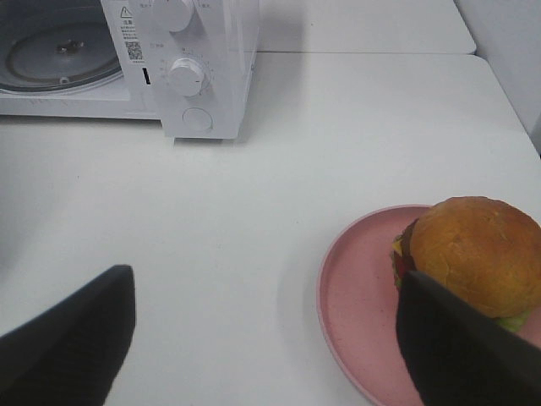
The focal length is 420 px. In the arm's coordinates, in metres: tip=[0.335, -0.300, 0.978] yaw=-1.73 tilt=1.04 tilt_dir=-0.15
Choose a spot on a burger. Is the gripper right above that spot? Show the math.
Burger: pixel (473, 254)
Where the gripper would land: below the picture
Error right in the picture ~ 0.141 m
Error up in the picture ~ 0.097 m
Picture right, in the arm's axes = (cos(yaw), sin(yaw)) = (cos(-1.73), sin(-1.73)) = (-0.159, -0.987)
Picture up, in the arm's axes = (-sin(yaw), cos(yaw)) = (0.987, -0.159)
Move = error right * picture right + error up * picture up = 0.141 * (-0.159, -0.987) + 0.097 * (0.987, -0.159) = (0.073, -0.155) m
Target = tip + move = (0.335, -0.300) + (0.073, -0.155) = (0.408, -0.455) m
Length of the move = sqrt(0.073**2 + (-0.155)**2) = 0.171 m
Lined up (within 0.02 m)? 0.171 >= 0.02, so no
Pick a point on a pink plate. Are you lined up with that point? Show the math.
Pink plate: pixel (359, 292)
Where the gripper would land: below the picture
Error right in the picture ~ 0.079 m
Error up in the picture ~ 0.110 m
Picture right, in the arm's axes = (cos(yaw), sin(yaw)) = (cos(-1.73), sin(-1.73)) = (-0.159, -0.987)
Picture up, in the arm's axes = (-sin(yaw), cos(yaw)) = (0.987, -0.159)
Move = error right * picture right + error up * picture up = 0.079 * (-0.159, -0.987) + 0.110 * (0.987, -0.159) = (0.096, -0.095) m
Target = tip + move = (0.335, -0.300) + (0.096, -0.095) = (0.431, -0.395) m
Length of the move = sqrt(0.096**2 + (-0.095)**2) = 0.135 m
Lined up (within 0.02 m)? 0.135 >= 0.02, so no
